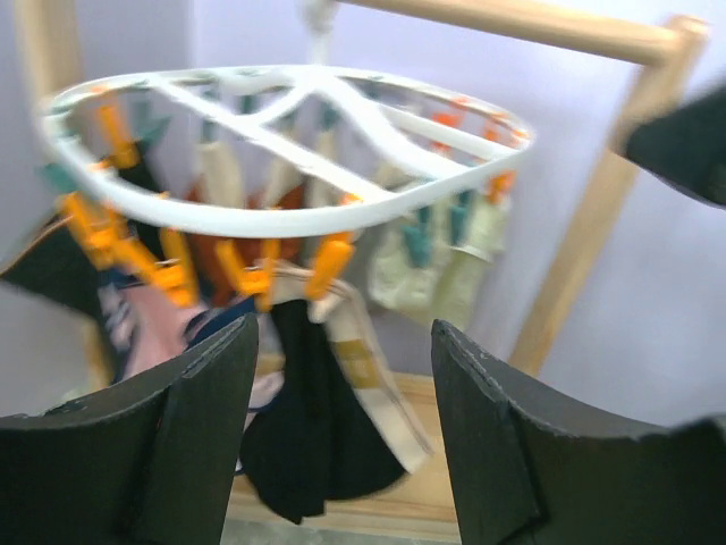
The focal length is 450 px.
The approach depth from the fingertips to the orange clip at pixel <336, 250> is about 0.11m.
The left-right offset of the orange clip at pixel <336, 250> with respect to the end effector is 0.01m to the left.
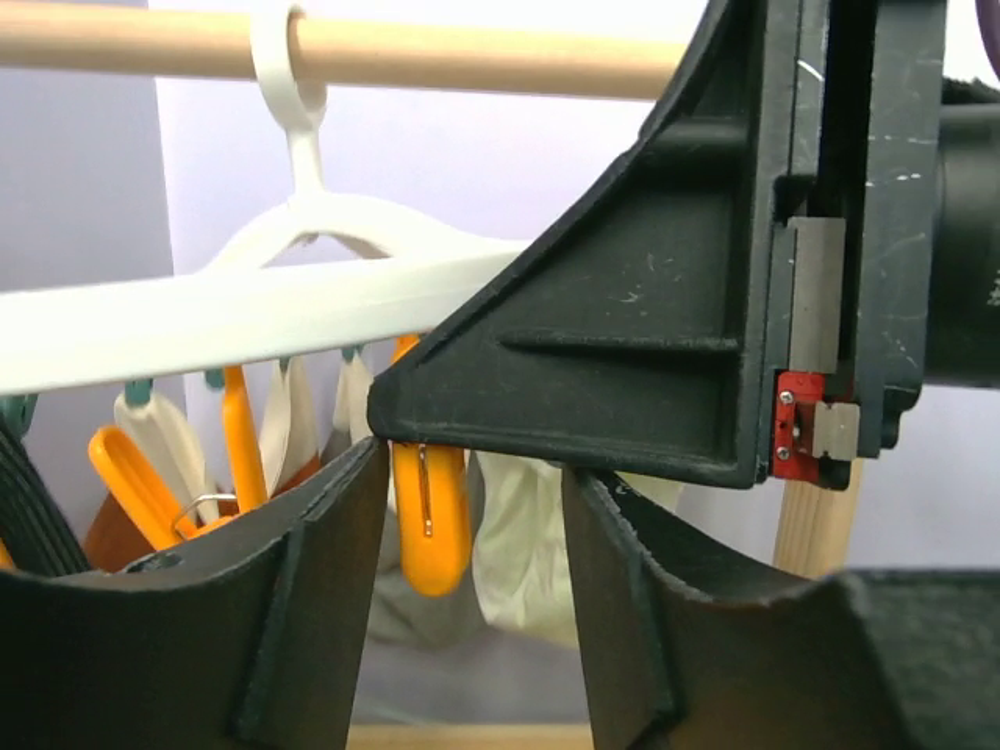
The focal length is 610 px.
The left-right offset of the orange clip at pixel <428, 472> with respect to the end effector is 0.01m to the left.
